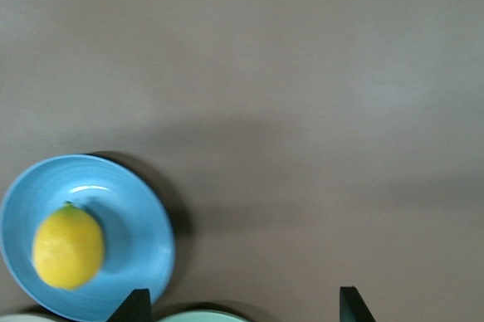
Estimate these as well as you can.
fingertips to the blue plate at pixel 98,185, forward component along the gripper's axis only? About 19.2 cm.
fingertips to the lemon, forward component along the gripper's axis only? About 14.8 cm.
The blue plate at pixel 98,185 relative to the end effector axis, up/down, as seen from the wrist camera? 2.6 cm up.
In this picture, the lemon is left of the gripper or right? Left.
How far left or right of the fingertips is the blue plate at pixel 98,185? 17.3 cm to the left.
